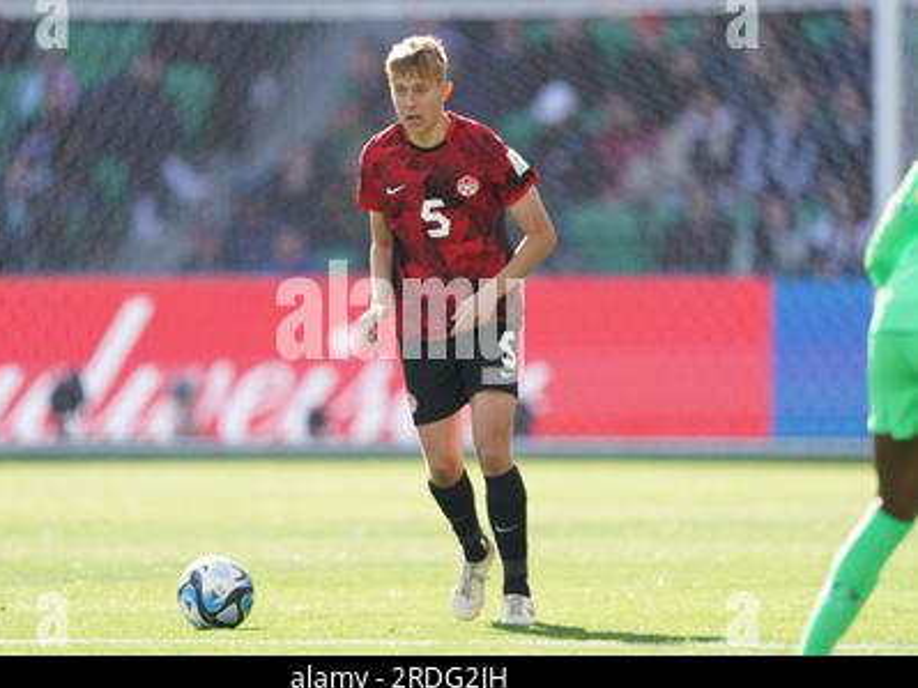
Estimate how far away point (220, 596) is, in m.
19.125
